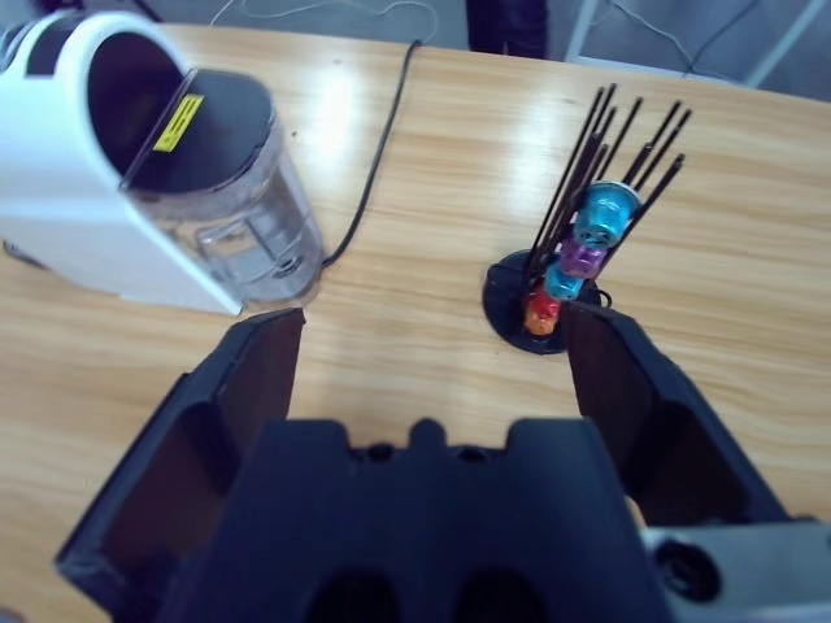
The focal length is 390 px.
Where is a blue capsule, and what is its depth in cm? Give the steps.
Pixel: (607, 210)
Opposite edges: (585, 204), (627, 227)
Apparent size = sqrt((627 - 585)^2 + (227 - 204)^2) = 48 px
Actual size ≈ 2.6 cm
Distance = focal length * actual size / apparent size = 390 * 2.6 / 48 = 21.1 cm
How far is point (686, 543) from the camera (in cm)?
4.6
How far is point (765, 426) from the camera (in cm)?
32.7
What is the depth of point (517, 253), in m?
0.383
